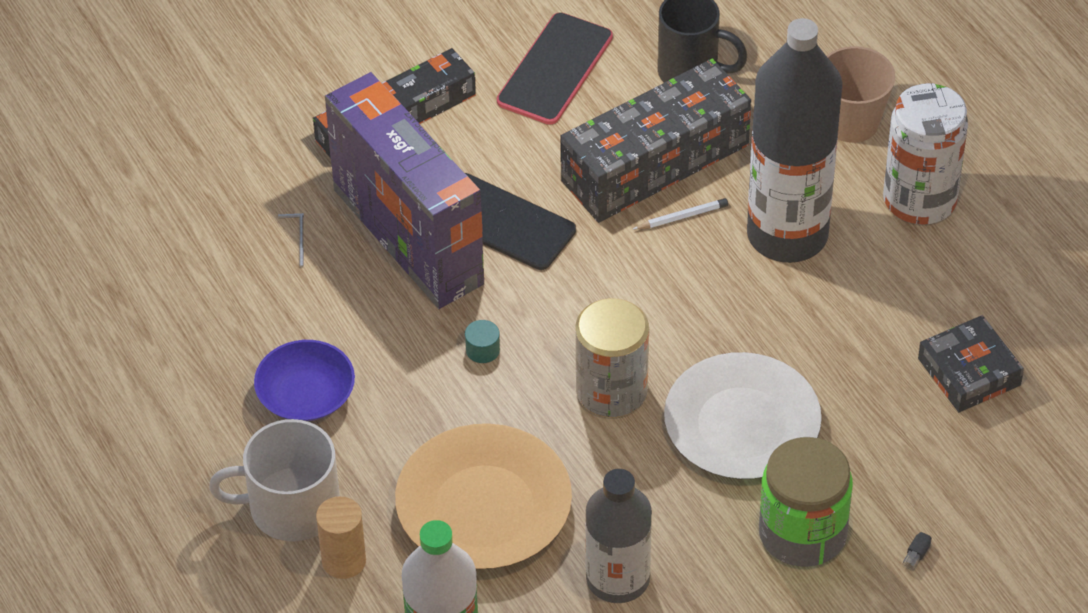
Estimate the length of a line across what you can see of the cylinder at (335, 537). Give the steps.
True size ≈ 4.3 cm
Opposite edges: (319, 539), (363, 535)
Size in the image = √((363 - 319)² + (539 - 535)²) = 44 px
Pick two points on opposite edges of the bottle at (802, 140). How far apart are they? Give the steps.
True size ≈ 8.6 cm
Opposite edges: (752, 137), (836, 143)
Size in the image = √((836 - 752)² + (143 - 137)²) = 84 px
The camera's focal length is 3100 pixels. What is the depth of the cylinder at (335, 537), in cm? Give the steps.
Distance from the camera = focal length · true size / size in the image = 3100 · 4.3 / 44 = 303.0 cm
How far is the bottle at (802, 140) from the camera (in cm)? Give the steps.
Distance from the camera = focal length · true size / size in the image = 3100 · 8.6 / 84 = 317.4 cm
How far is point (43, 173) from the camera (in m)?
3.390
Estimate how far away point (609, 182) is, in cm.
329.4
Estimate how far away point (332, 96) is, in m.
3.247
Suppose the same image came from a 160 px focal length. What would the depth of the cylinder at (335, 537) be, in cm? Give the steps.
Distance from the camera = focal length · true size / size in the image = 160 · 4.3 / 44 = 15.6 cm
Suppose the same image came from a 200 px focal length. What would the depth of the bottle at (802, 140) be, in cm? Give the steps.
Distance from the camera = focal length · true size / size in the image = 200 · 8.6 / 84 = 20.5 cm
